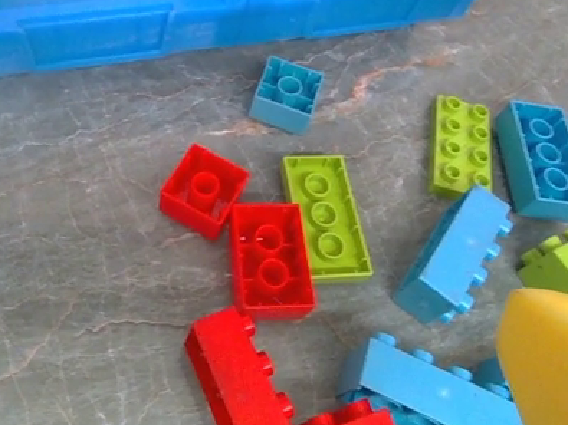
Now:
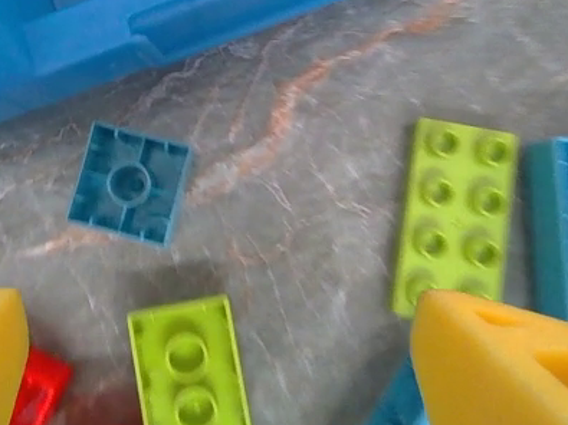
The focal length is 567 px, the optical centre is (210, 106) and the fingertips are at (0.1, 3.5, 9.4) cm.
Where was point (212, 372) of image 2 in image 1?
[333, 196]
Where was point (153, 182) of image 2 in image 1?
[304, 87]
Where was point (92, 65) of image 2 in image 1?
[292, 11]
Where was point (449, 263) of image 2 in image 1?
[463, 161]
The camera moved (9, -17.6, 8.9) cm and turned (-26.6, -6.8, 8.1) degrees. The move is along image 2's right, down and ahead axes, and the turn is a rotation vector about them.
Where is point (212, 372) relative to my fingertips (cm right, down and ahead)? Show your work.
In image 1: (333, 196)
Lens distortion: small
With the camera's turn undone = (333, 196) rotated by (26.6, 6.8, -8.1) degrees = (407, -100)
Shift in y = -100 − 372 = -472 px
Pixels from centre = -100 − 106 = -206 px
Depth = (focal length × move down − pixels from centre × move ahead) / shift = (567 × (-17.6) − (-206) × 8.9) / (-472) = (-9979.2 − (-1833.4)) / (-472) = -8145.8 / (-472) = 17.3 cm
Right of the camera = (x − centre x) × depth / focal length = (212 − 210) × 17.3 / 567 = 0.1 cm
Down from the camera = (y − centre y) × depth / focal length = (372 − 106) × 17.3 / 567 = 8.1 cm
From the fingertips = (right, down, depth) − fingertips = (0.1, 8.1, 17.3) − (0.1, 3.5, 9.4) = (0.0, 4.6, 7.9) cm
Between the fingers? no
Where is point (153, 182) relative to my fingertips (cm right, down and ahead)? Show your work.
In image 1: (304, 87)
Lens distortion: small
With the camera's turn undone = (304, 87) rotated by (26.6, 6.8, -8.1) degrees = (370, -229)
Shift in y = -229 − 182 = -411 px
Pixels from centre = -229 − 106 = -335 px
Depth = (focal length × move down − pixels from centre × move ahead) / shift = (567 × (-17.6) − (-335) × 8.9) / (-411) = (-9979.2 − (-2981.5)) / (-411) = -6997.7 / (-411) = 17.0 cm
Right of the camera = (x − centre x) × depth / focal length = (153 − 210) × 17.0 / 567 = -1.7 cm
Down from the camera = (y − centre y) × depth / focal length = (182 − 106) × 17.0 / 567 = 2.3 cm
From the fingertips = (right, down, depth) − fingertips = (-1.7, 2.3, 17.0) − (0.1, 3.5, 9.4) = (-1.8, -1.2, 7.6) cm
Between the fingers? no
